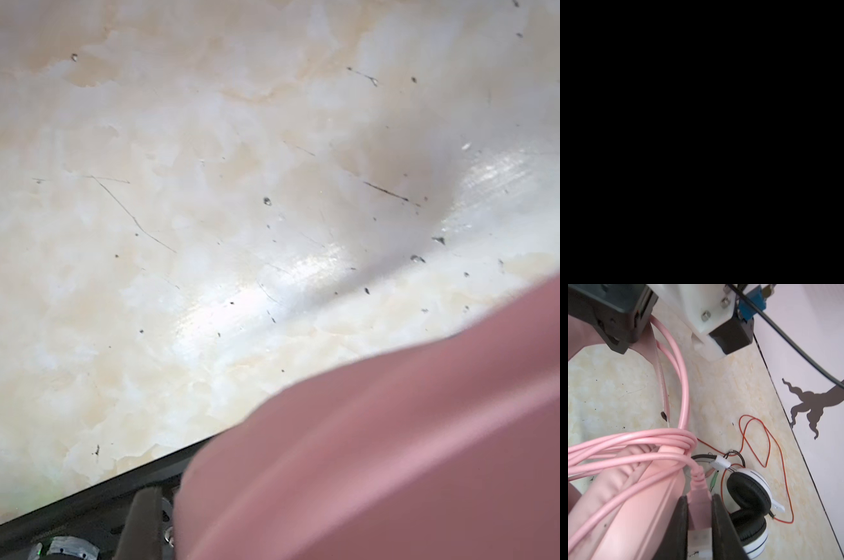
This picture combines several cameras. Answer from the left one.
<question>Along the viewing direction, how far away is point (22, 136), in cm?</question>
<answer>about 21.1 cm</answer>
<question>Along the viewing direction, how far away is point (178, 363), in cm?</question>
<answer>about 27.0 cm</answer>
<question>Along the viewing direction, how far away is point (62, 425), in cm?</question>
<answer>about 27.4 cm</answer>
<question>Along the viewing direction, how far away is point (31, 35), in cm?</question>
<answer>about 19.7 cm</answer>
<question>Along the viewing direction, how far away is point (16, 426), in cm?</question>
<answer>about 26.9 cm</answer>
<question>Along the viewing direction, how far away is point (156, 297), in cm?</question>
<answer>about 25.4 cm</answer>
